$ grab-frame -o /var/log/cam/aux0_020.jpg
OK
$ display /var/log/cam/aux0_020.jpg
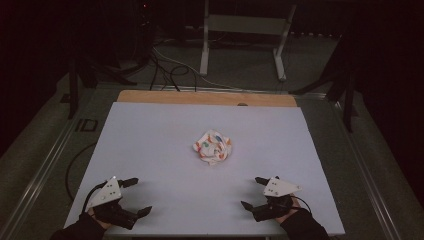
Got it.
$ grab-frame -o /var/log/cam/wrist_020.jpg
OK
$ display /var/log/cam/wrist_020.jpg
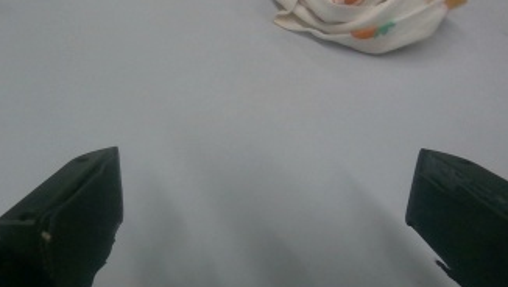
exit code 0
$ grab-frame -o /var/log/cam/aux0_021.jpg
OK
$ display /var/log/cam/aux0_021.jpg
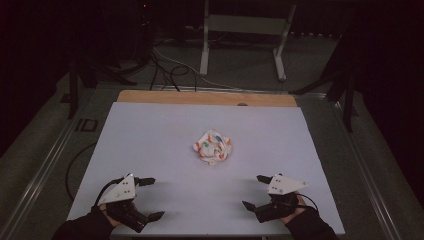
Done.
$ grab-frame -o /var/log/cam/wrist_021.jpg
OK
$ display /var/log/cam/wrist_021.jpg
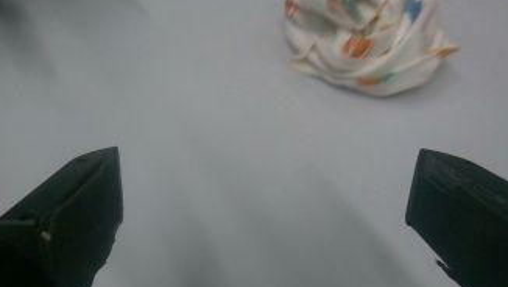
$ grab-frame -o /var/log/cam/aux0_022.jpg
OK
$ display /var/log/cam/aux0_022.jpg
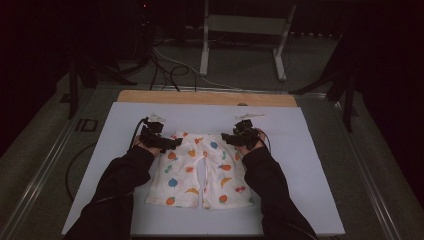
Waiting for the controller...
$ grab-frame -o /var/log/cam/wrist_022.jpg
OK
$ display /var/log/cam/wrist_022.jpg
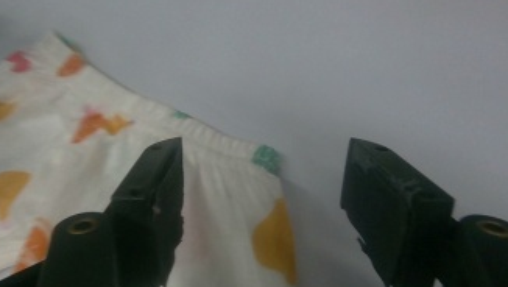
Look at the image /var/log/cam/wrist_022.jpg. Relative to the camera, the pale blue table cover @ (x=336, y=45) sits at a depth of 0.191 m.
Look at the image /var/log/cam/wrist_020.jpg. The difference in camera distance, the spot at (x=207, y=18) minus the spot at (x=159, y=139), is 0.067 m.
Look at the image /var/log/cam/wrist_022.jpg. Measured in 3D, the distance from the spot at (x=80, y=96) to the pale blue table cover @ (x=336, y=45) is 0.149 m.
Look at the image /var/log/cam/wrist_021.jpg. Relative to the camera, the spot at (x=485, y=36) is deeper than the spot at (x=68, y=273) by 0.248 m.
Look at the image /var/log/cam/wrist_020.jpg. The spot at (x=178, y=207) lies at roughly 0.139 m from the camera.
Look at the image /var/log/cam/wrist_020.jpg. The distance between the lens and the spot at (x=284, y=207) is 0.144 m.
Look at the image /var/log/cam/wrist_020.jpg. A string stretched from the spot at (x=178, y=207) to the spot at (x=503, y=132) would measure 0.173 m.
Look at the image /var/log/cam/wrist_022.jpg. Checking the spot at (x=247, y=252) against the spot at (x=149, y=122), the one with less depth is the spot at (x=247, y=252).
